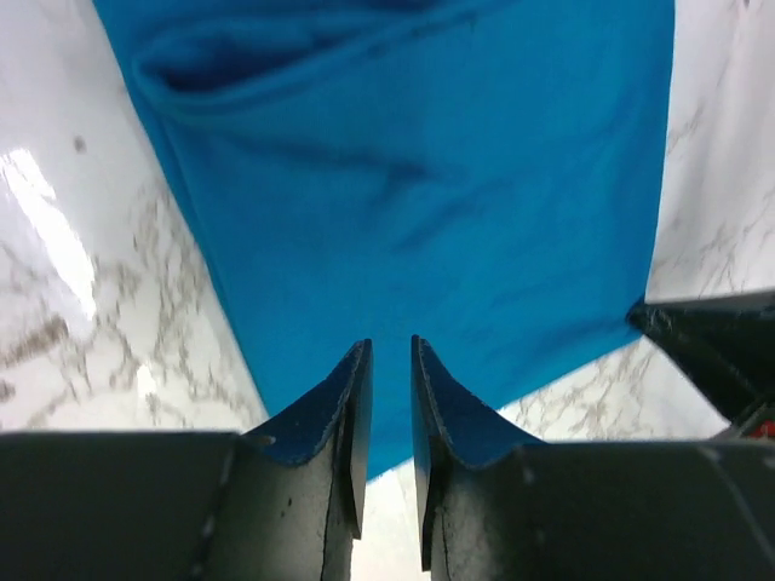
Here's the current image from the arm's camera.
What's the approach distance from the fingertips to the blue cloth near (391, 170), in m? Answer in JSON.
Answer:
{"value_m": 0.074}
